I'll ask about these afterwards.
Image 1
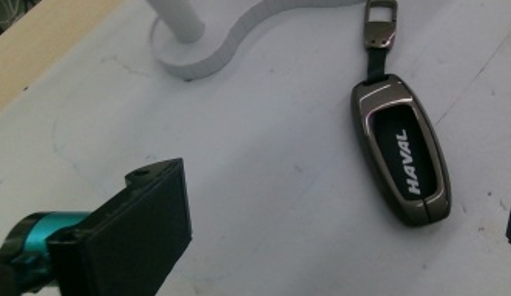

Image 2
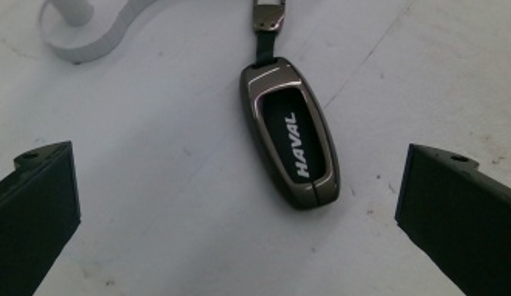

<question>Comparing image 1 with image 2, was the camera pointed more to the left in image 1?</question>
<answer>yes</answer>
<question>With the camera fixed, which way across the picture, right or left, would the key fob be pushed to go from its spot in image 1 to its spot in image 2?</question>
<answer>left</answer>
